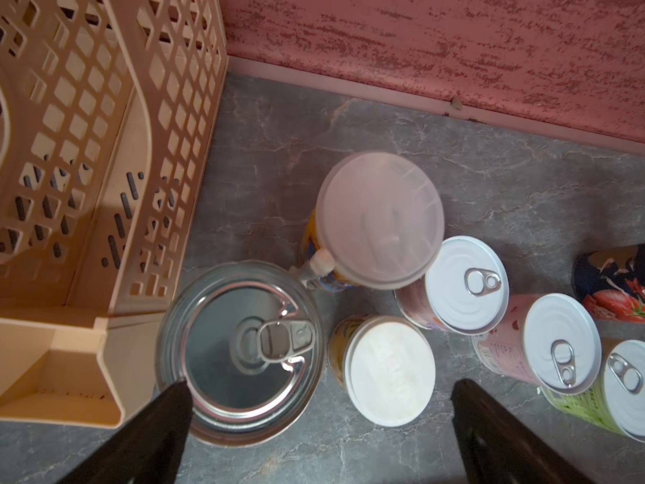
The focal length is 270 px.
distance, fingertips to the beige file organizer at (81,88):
26.6 cm
